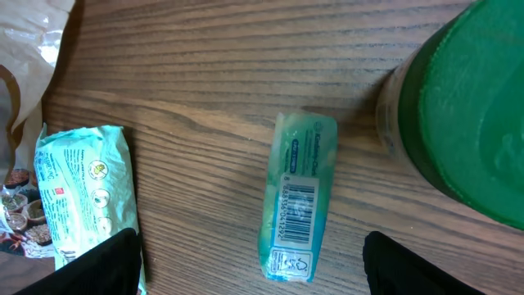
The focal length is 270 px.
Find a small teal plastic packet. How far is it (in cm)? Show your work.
Pixel: (299, 197)
Opposite edges: (266, 192), (328, 201)
Apparent size = sqrt((328 - 266)^2 + (201 - 192)^2) = 63 px
True size: about 2.7 cm
Depth = focal length * true size / apparent size = 270 * 2.7 / 63 = 11.6 cm
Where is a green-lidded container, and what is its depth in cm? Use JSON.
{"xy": [475, 106], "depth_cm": 6.6}
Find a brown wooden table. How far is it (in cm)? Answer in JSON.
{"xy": [246, 50], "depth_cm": 16.7}
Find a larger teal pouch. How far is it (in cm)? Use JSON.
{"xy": [82, 197], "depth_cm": 18.0}
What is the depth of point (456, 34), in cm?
6.5
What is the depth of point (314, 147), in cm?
11.0
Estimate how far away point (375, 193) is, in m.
0.152
